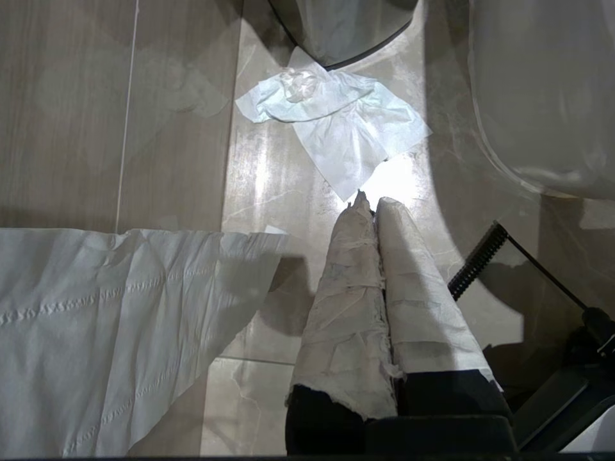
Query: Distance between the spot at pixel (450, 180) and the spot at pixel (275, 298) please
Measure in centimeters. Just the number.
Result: 31.1
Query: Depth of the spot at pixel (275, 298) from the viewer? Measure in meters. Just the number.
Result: 0.630
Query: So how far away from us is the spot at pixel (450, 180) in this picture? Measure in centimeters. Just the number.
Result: 59.7
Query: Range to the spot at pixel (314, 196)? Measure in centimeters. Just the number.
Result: 62.5
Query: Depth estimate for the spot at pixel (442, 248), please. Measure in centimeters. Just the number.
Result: 59.1
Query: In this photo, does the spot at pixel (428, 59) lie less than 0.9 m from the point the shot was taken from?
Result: yep
